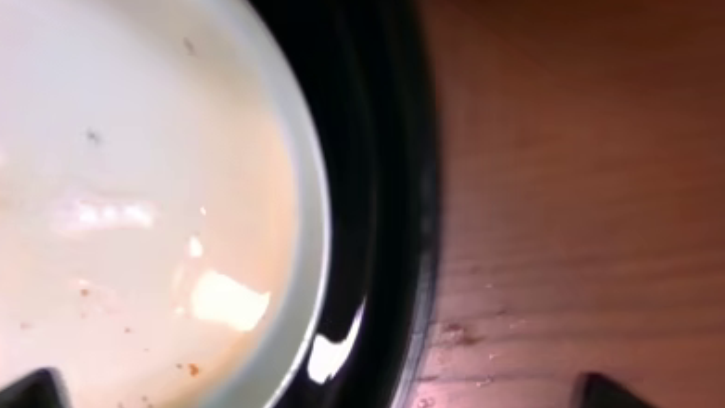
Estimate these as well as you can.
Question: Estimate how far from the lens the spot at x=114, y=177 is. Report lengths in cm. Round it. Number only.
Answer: 18

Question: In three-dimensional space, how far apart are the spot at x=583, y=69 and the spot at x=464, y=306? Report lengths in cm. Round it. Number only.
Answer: 8

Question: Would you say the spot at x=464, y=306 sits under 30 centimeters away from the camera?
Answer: Yes

